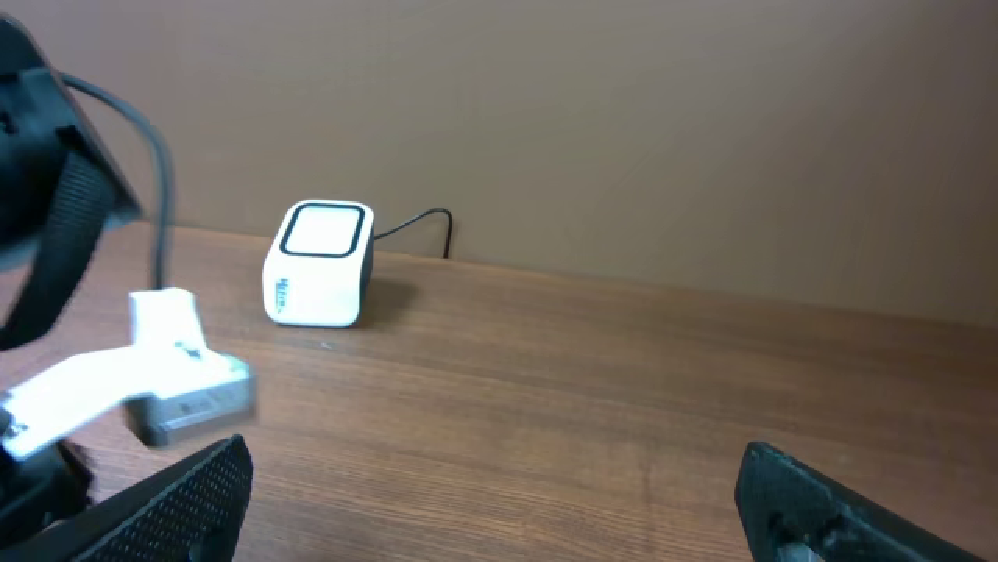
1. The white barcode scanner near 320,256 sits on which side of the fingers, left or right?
left
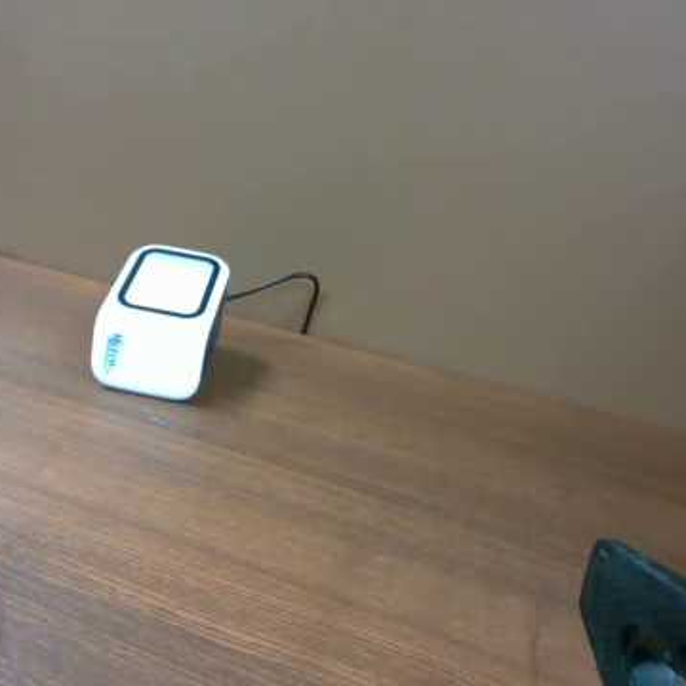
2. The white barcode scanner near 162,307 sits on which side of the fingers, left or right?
left
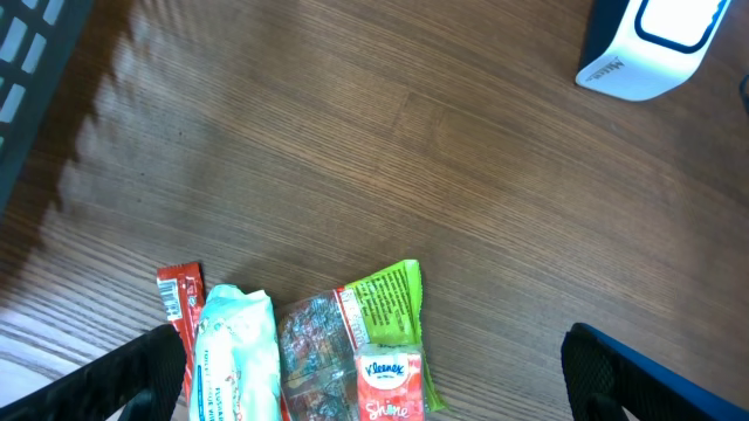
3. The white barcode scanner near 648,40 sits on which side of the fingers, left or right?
right
